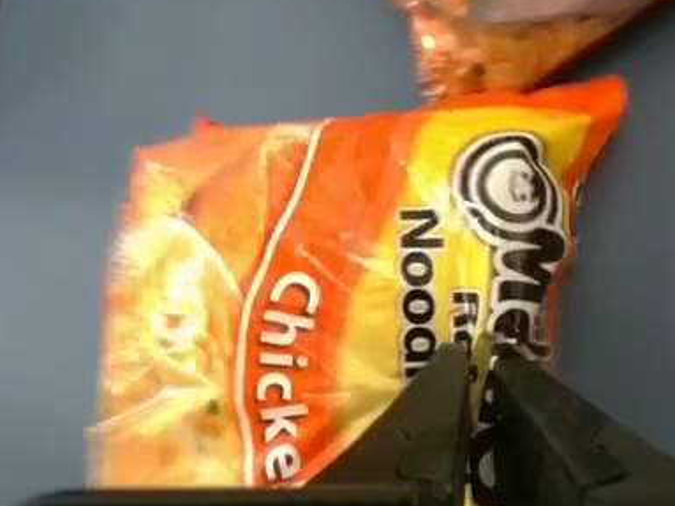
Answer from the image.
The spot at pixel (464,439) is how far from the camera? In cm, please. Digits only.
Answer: 7
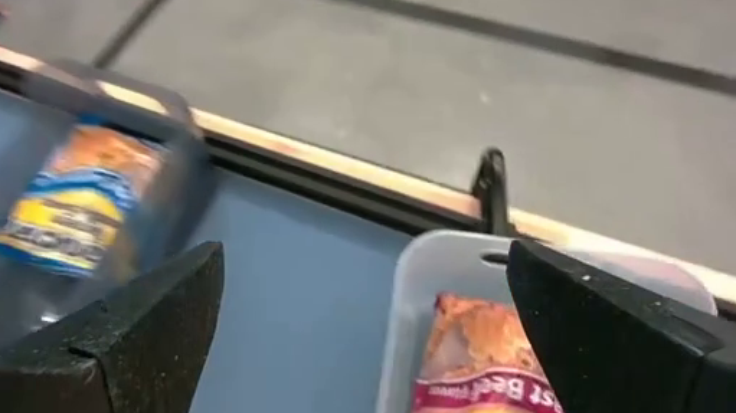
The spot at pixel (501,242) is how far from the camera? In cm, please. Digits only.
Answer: 23
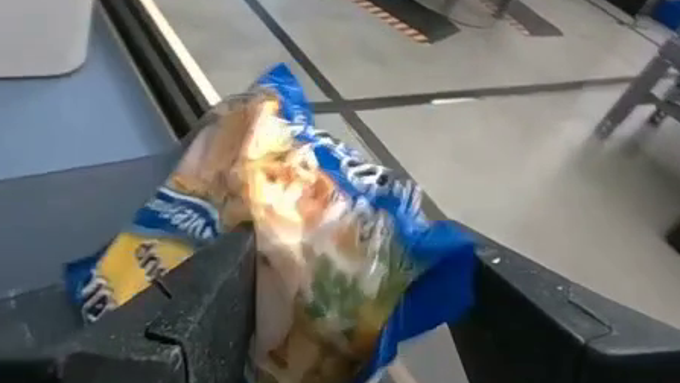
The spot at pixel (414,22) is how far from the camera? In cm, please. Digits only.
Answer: 275
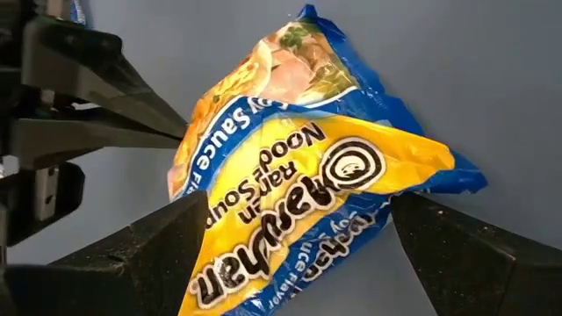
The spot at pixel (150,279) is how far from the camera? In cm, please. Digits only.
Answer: 7
